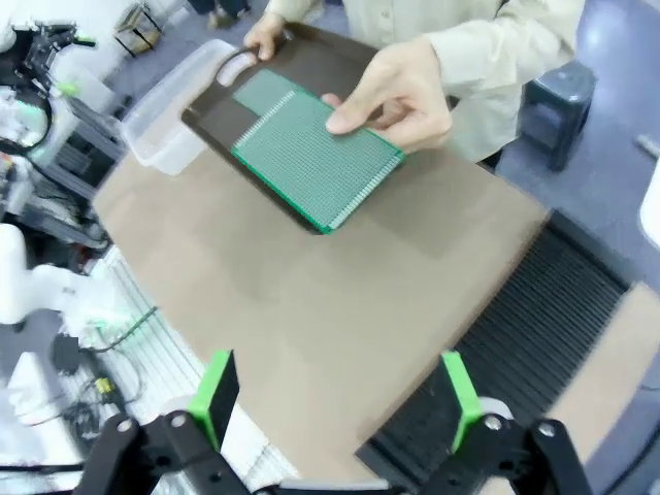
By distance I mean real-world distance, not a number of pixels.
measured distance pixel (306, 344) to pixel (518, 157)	136.7 cm
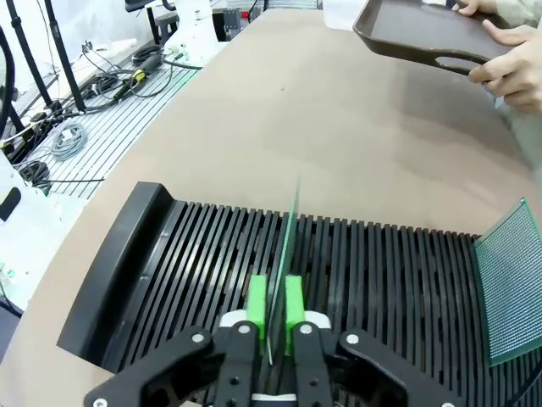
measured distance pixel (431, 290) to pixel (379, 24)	37.8 cm
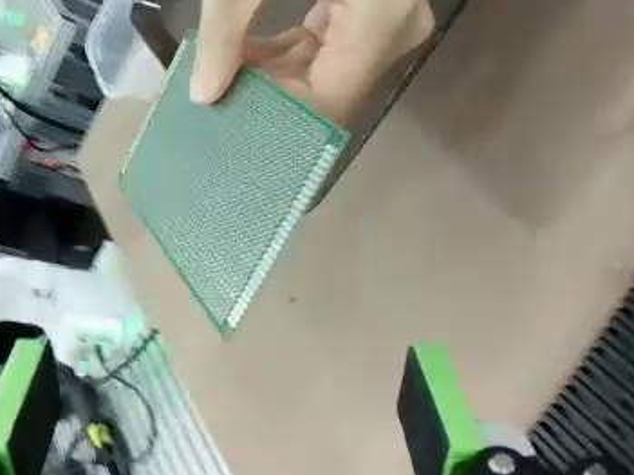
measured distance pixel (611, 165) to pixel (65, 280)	90.7 cm
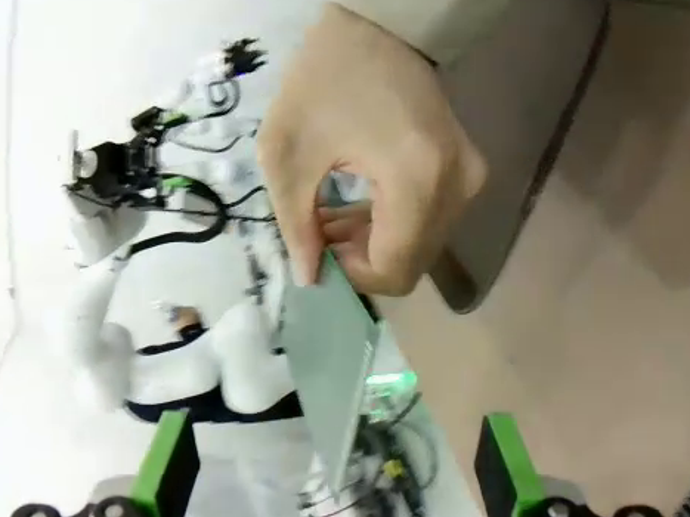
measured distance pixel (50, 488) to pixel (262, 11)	294.6 cm
